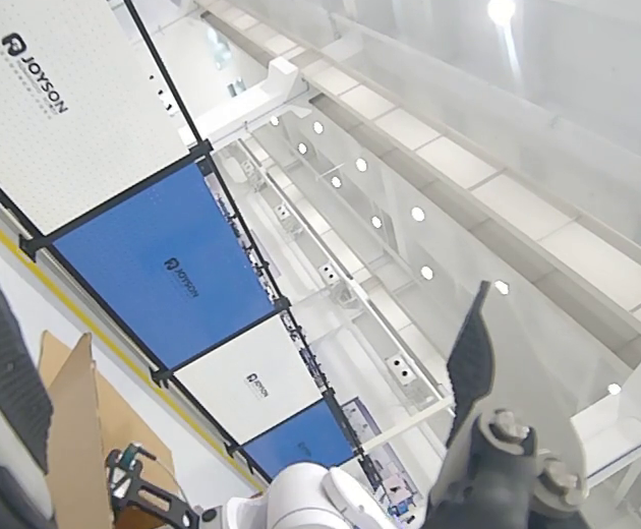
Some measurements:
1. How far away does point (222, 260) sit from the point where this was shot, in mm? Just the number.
3199
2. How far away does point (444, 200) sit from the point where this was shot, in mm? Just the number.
8935
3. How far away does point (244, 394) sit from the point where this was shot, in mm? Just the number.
4213
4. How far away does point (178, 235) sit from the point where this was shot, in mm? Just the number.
2923
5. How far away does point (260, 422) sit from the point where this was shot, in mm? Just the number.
4570
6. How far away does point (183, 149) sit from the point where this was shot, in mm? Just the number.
2598
